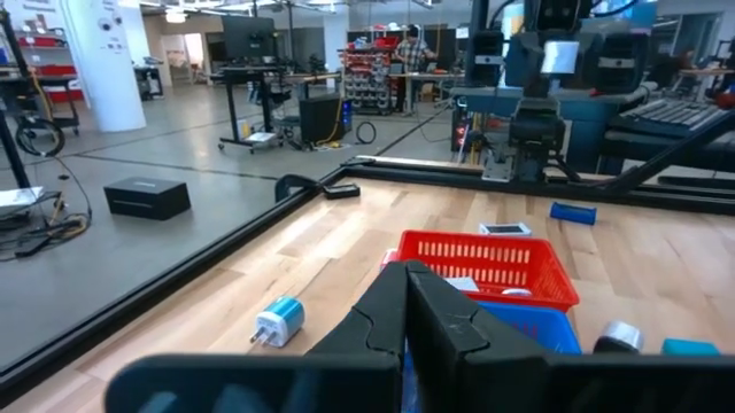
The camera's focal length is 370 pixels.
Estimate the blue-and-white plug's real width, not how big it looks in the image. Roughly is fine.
Around 0.04 m.
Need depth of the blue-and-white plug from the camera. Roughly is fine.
Around 0.32 m.
